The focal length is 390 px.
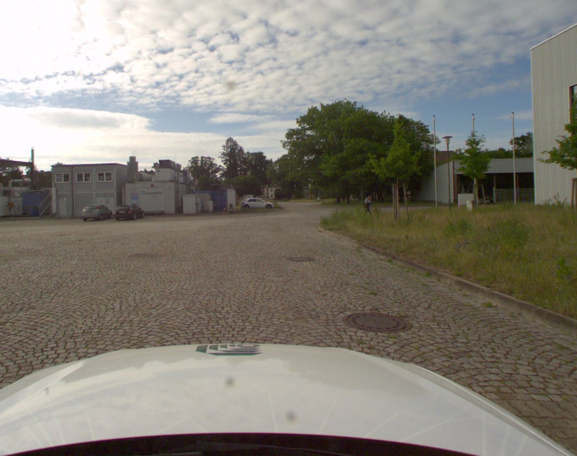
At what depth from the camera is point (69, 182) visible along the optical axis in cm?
3987

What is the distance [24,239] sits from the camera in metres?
15.1

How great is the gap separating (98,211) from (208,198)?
556 inches

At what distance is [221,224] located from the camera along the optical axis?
2437 cm

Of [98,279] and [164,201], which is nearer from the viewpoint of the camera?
[98,279]

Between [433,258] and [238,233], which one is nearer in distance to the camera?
[433,258]

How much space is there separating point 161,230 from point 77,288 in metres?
13.2

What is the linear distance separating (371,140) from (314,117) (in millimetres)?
12026

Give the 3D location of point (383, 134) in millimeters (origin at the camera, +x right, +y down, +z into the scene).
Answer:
(12523, -12905, 55989)

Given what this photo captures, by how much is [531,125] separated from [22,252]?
42.6m

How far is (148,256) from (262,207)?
139 ft

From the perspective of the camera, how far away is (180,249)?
12.1m

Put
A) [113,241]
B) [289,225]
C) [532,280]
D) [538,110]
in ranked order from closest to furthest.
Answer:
[532,280]
[113,241]
[289,225]
[538,110]

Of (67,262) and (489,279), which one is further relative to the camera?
(67,262)

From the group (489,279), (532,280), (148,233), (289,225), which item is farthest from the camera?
(289,225)

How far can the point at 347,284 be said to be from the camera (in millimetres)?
7239

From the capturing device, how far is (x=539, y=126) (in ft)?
127

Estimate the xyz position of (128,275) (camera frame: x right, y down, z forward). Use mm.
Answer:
(-3355, 978, 7751)

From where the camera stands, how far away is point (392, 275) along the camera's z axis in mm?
8205

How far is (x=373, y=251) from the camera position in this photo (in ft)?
38.9

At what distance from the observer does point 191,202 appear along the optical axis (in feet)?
136

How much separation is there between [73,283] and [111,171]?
3747 centimetres

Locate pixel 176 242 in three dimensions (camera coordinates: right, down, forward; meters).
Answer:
(-4.22, 0.52, 14.06)
